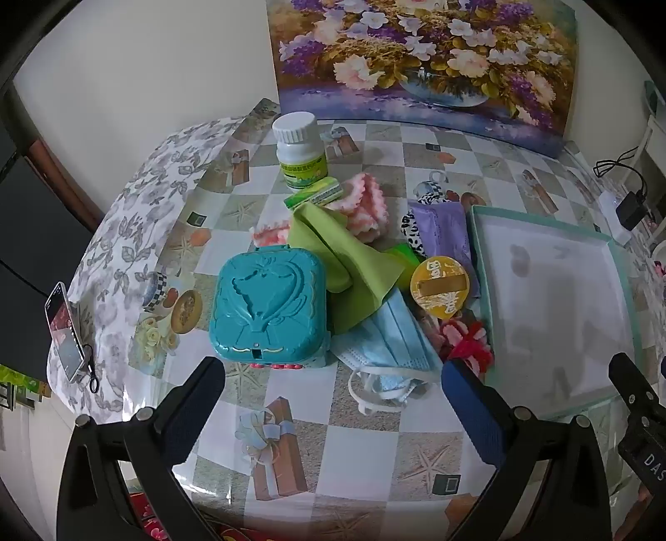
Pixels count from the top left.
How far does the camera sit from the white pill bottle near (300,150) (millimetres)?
Around 259 millimetres.
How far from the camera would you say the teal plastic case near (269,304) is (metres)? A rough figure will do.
Around 0.16 metres.
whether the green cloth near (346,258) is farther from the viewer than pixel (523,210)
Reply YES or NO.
NO.
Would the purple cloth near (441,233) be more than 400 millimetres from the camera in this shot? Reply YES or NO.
NO.
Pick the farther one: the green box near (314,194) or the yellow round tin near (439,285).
The green box.
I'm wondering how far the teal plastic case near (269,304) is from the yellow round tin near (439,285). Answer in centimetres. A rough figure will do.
Around 13 centimetres.
